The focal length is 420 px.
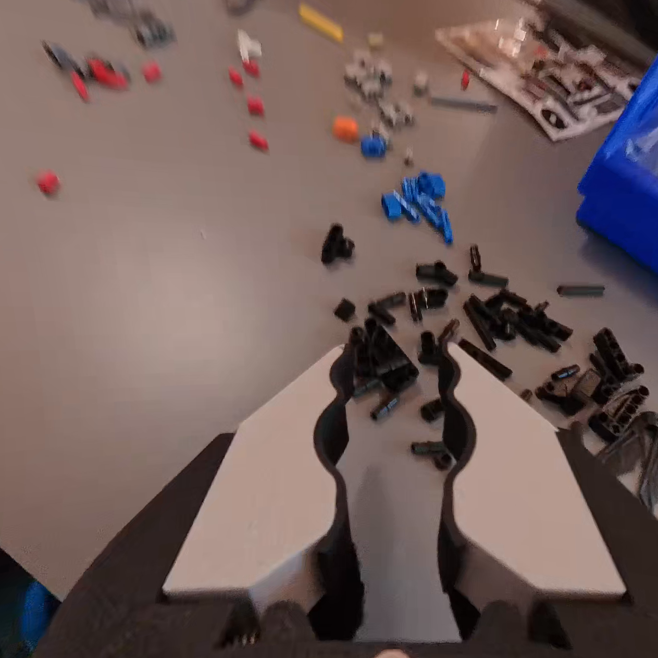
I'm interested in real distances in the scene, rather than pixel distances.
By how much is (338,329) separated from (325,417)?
0.390 feet

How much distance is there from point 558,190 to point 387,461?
0.781ft

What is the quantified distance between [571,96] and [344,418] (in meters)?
0.39

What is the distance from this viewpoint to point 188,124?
29.1 cm

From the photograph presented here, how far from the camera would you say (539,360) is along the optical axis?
21.0cm

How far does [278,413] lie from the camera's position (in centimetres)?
9.9

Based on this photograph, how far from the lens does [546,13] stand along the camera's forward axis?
44.0 centimetres

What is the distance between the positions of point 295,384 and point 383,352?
3.76 inches

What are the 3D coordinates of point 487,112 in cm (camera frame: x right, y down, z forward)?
(12.6, -16.2, 33.4)

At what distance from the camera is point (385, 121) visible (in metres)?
0.31

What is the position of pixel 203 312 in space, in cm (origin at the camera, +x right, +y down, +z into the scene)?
(-5.6, -0.4, 21.4)

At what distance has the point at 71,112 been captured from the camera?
11.21 inches

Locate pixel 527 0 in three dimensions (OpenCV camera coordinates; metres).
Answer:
(0.209, -0.328, 0.453)

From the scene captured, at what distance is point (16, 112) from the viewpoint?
0.918 feet

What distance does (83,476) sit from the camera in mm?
169

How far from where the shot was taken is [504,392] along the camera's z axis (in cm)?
10.0
